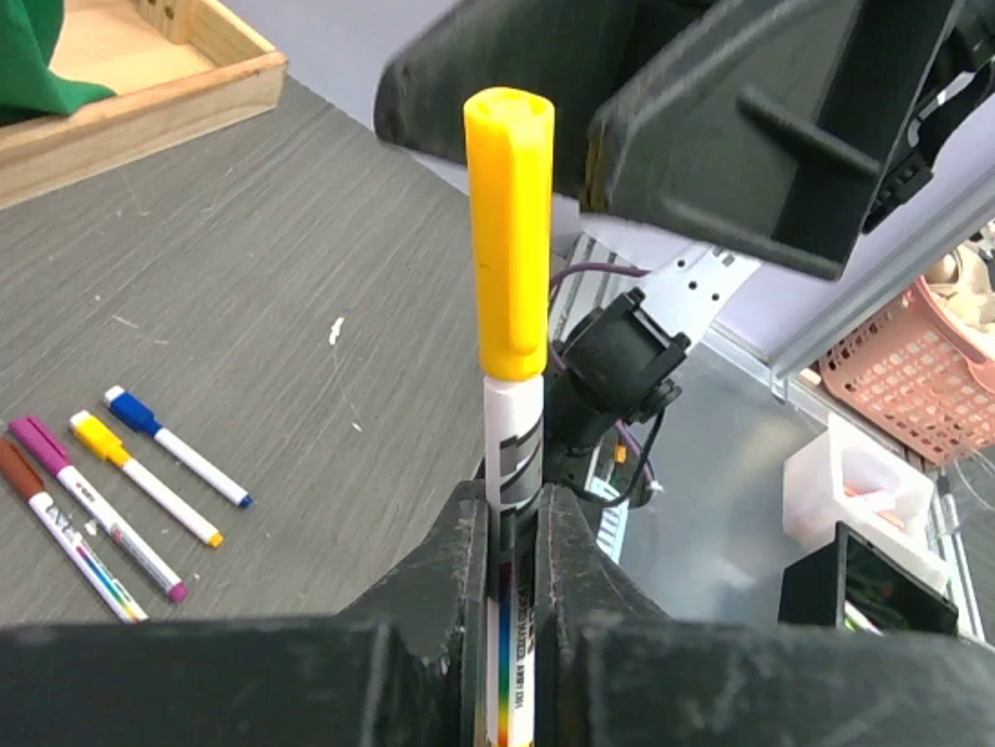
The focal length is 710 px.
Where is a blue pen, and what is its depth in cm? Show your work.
Position in the image: (124, 405)
Edges: (108, 391), (245, 506)
Size in the image = √((245 - 108)² + (506 - 391)²) = 179 px
Real size ≈ 11.0 cm
Distance from the camera = focal length · real size / size in the image = 710 · 11.0 / 179 = 43.6 cm
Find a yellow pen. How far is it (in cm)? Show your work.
Position in the image: (91, 432)
Edges: (75, 416), (215, 547)
Size in the image = √((215 - 75)² + (547 - 416)²) = 192 px
Real size ≈ 11.3 cm
Distance from the camera = focal length · real size / size in the image = 710 · 11.3 / 192 = 41.8 cm
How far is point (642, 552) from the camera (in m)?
0.598
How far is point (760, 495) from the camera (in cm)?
72.8
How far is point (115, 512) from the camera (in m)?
0.399
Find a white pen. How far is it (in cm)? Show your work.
Position in the image: (38, 441)
Edges: (19, 418), (186, 594)
Size in the image = √((186 - 19)² + (594 - 418)²) = 243 px
Real size ≈ 14.0 cm
Distance from the camera = focal length · real size / size in the image = 710 · 14.0 / 243 = 40.9 cm
